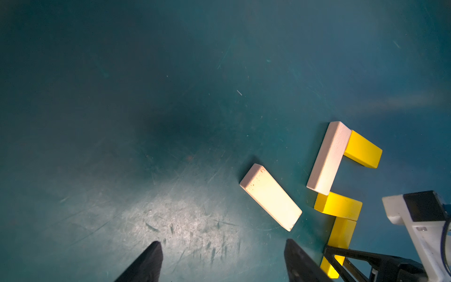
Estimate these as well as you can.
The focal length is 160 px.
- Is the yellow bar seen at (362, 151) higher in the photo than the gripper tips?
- Yes
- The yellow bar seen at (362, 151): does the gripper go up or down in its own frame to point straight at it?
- Down
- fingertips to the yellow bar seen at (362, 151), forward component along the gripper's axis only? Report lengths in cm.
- 13.1 centimeters
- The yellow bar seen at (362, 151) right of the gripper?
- Yes
